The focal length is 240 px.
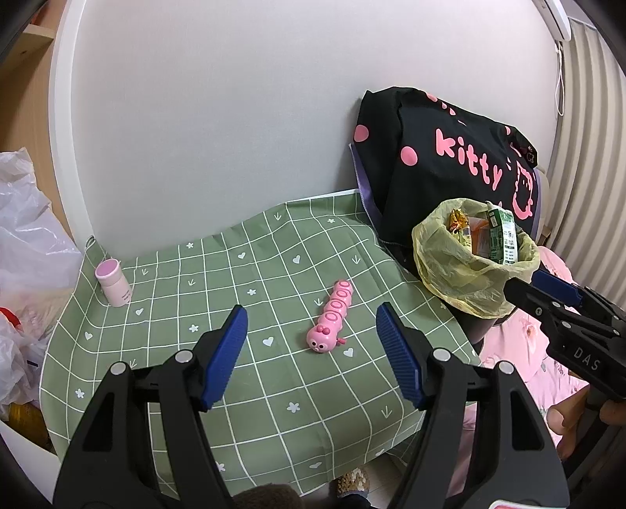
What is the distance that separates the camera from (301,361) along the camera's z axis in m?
0.28

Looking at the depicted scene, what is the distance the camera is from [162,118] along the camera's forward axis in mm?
301

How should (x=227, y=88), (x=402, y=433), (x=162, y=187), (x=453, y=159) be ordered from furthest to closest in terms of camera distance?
(x=453, y=159)
(x=162, y=187)
(x=227, y=88)
(x=402, y=433)

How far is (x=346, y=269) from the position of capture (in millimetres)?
413

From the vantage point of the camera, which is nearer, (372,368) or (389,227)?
(372,368)

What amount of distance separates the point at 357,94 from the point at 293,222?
0.964 ft

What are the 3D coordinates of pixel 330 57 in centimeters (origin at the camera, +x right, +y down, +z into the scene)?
(3.7, -36.3, 34.1)

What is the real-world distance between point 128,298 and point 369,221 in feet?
1.59

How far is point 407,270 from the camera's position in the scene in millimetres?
410

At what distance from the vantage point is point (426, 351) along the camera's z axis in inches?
3.05

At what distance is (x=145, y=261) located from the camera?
1.305ft

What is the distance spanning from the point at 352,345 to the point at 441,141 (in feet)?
1.42

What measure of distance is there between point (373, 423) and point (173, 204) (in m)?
0.47

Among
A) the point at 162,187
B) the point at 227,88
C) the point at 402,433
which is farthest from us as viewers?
the point at 162,187

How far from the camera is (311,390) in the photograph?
0.821ft

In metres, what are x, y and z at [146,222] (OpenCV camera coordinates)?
(-0.314, -0.058, 0.384)

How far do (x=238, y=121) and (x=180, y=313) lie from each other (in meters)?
0.33

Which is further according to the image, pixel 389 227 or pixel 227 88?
pixel 389 227

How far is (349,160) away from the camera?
48.5cm

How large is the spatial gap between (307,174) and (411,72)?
0.36m

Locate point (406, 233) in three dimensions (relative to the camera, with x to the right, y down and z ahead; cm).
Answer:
(18.9, -3.7, 44.4)

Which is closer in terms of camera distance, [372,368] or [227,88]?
[372,368]

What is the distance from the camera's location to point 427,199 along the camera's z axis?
42.5 cm
